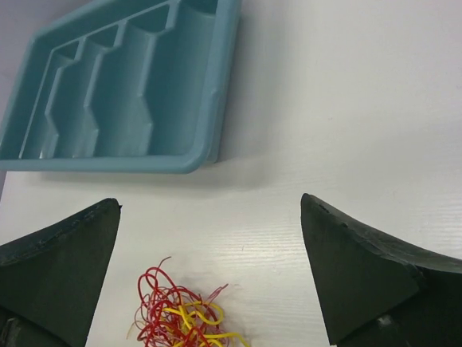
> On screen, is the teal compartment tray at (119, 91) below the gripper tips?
No
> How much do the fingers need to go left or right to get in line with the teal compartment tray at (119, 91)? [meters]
Left 0.158 meters
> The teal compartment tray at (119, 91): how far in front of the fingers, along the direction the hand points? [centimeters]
Roughly 34.3 centimeters
